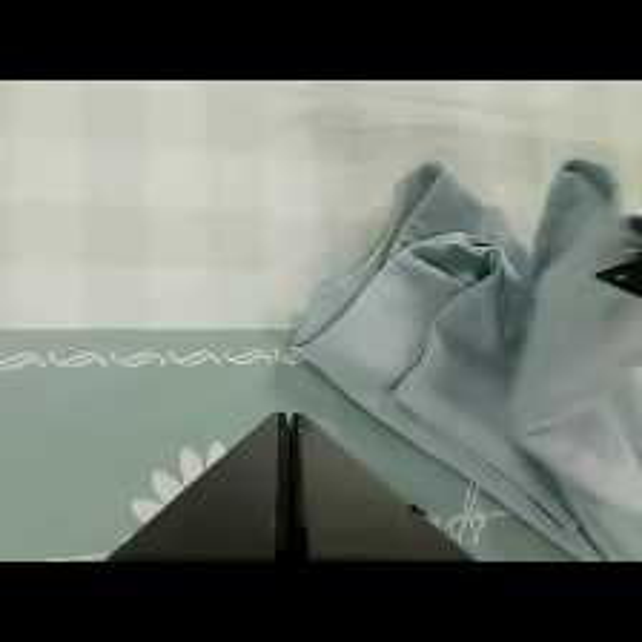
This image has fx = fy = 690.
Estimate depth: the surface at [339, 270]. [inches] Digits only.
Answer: 18.4
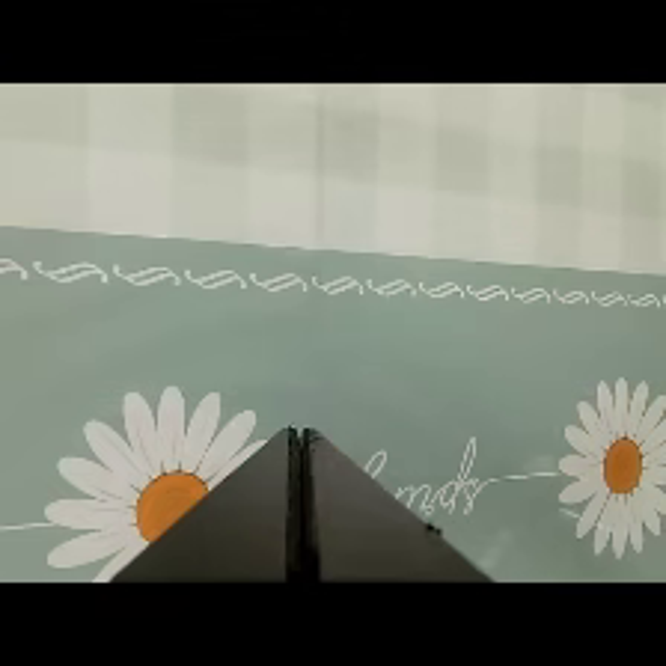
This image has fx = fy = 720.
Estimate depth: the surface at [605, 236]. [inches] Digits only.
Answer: 18.6
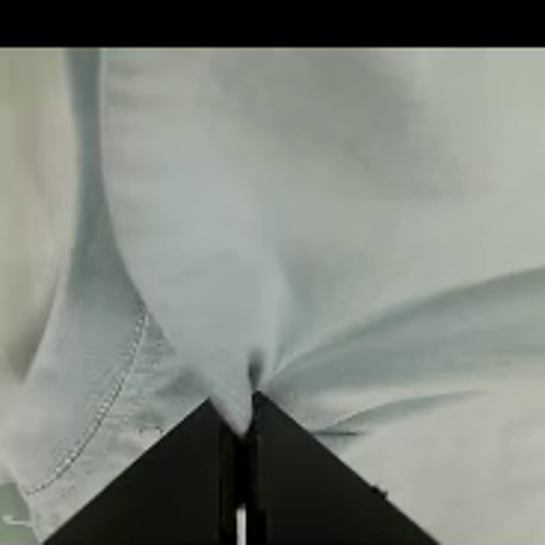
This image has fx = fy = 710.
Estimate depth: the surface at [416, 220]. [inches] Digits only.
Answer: 7.9
